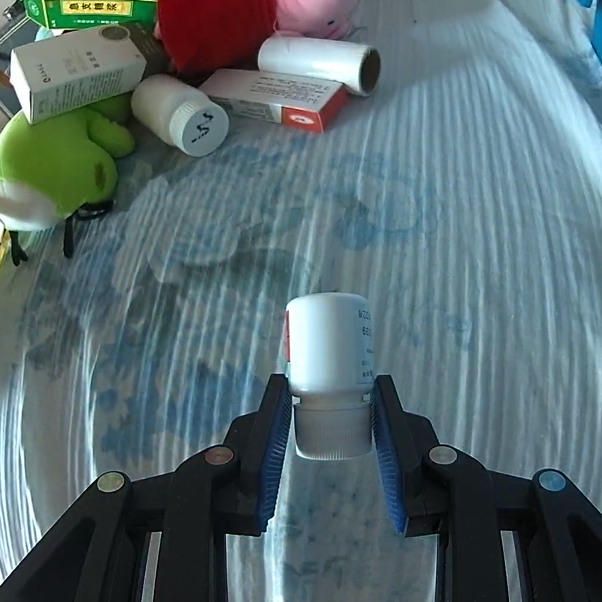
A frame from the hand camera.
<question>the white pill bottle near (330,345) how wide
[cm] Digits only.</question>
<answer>2.8</answer>
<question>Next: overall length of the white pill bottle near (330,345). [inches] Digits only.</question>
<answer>2.1</answer>
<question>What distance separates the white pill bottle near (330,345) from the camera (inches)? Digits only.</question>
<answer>4.3</answer>
